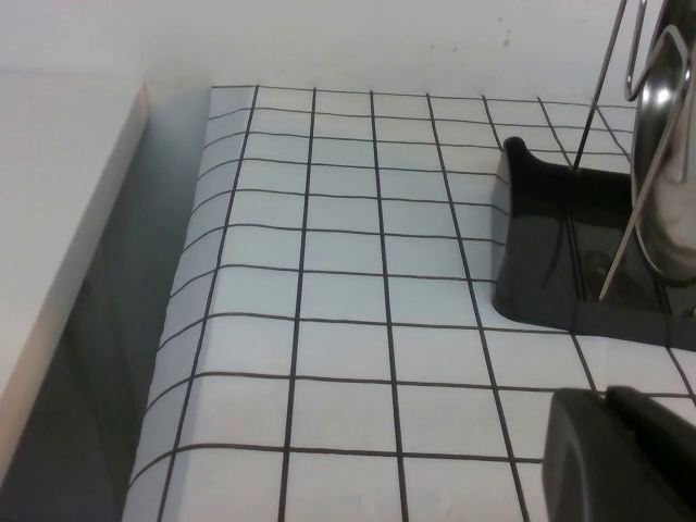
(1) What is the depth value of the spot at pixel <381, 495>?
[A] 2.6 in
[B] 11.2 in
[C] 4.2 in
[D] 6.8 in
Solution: [B] 11.2 in
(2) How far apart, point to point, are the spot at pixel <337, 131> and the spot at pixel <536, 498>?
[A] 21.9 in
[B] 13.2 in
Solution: [B] 13.2 in
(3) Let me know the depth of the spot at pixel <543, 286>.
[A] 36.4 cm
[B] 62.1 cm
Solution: [A] 36.4 cm
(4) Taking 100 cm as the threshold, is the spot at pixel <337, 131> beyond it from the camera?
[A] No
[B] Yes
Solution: [A] No
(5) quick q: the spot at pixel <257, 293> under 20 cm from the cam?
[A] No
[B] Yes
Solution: [A] No
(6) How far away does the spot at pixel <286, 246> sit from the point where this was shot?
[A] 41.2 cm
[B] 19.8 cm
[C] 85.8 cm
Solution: [A] 41.2 cm
